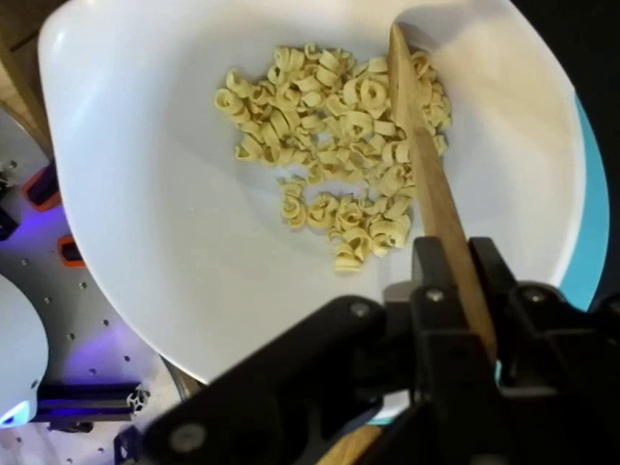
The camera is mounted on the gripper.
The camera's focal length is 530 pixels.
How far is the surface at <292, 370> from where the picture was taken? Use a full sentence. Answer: The surface at <292, 370> lies at roughly 10.0 cm from the camera.
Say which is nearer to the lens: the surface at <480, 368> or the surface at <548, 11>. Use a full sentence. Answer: Of the surface at <480, 368> and the surface at <548, 11>, the one in front from the camera's view is the surface at <480, 368>.
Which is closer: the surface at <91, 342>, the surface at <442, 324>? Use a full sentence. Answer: Of the surface at <91, 342> and the surface at <442, 324>, the lower depth value goes to the surface at <442, 324>.
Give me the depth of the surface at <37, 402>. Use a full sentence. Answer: The surface at <37, 402> lies at roughly 52.8 cm from the camera.
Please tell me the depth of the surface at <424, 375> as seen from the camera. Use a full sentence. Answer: Measured from the camera, the surface at <424, 375> is 9.5 cm away.
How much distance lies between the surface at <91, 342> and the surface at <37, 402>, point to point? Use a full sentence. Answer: The estimated distance from the surface at <37, 402> to the surface at <91, 342> is 7.3 cm.
